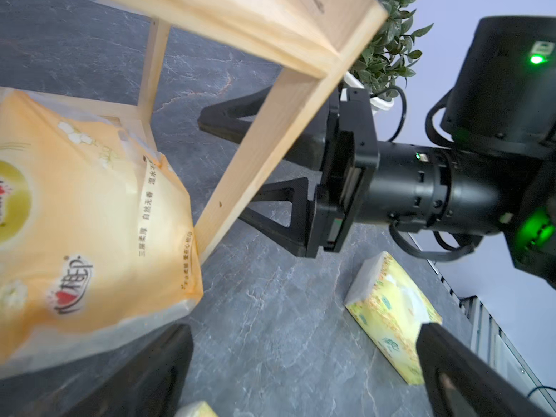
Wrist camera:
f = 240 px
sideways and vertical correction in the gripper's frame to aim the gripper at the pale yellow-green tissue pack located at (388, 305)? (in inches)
It's 4.1 in right and 5.8 in down.
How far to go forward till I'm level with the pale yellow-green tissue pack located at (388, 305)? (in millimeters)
It's 139 mm.
